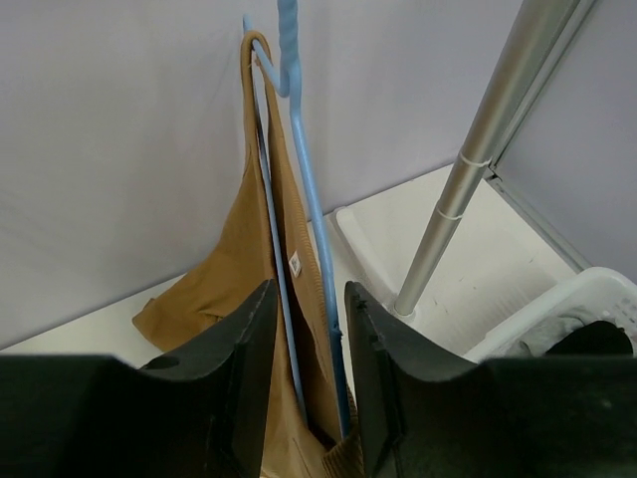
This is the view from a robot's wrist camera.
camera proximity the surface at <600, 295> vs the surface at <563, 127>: the surface at <600, 295>
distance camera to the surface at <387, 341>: 9 centimetres
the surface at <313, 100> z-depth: 43 centimetres
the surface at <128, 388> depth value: 3 centimetres
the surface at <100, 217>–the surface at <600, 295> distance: 59 centimetres
